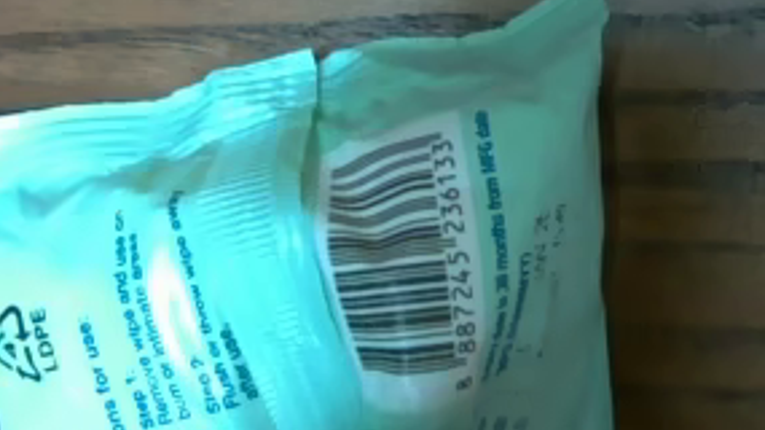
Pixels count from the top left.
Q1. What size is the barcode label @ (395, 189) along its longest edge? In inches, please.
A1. 0.9 in

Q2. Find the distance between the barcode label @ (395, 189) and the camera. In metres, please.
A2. 0.082 m

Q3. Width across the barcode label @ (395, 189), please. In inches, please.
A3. 0.6 in

